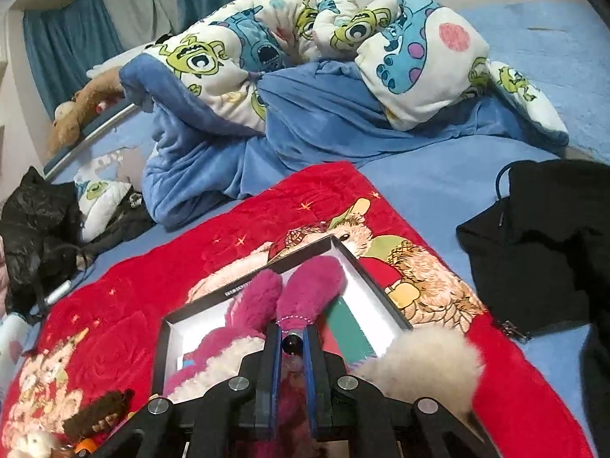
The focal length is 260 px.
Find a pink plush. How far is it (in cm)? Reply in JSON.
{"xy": [313, 282], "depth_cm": 22.4}
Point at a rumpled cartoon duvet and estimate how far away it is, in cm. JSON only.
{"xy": [292, 60], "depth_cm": 71.2}
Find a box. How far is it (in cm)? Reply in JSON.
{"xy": [162, 338], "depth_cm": 25.0}
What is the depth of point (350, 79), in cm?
55.0
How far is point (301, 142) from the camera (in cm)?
58.4
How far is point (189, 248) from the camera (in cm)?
48.7
